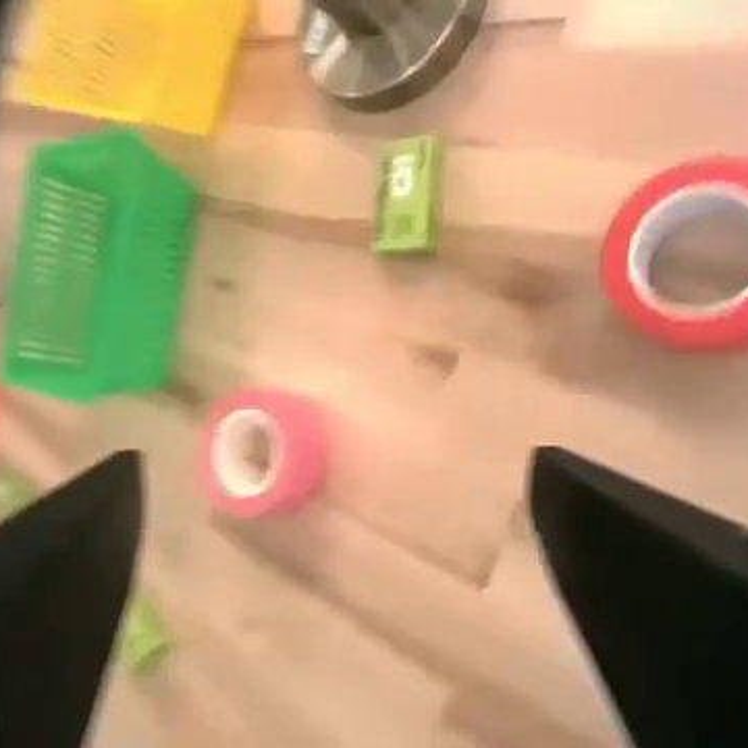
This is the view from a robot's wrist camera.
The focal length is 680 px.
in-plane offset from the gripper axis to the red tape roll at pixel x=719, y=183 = right 5.1 inches and up 1.4 inches
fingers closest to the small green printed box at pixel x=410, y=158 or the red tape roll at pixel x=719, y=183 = red tape roll
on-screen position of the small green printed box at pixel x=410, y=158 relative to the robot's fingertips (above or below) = above
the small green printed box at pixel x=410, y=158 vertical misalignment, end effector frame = up 1.5 inches
